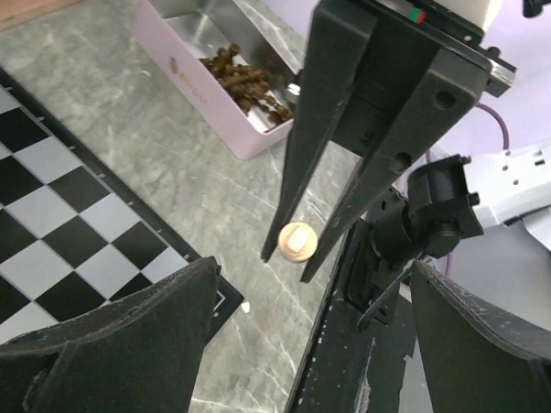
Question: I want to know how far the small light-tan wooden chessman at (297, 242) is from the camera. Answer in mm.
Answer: 159 mm

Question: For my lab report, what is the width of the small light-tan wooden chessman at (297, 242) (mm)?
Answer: 16 mm

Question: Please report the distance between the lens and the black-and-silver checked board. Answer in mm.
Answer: 284 mm

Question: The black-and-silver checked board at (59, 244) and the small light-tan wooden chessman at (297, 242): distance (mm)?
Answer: 221 mm

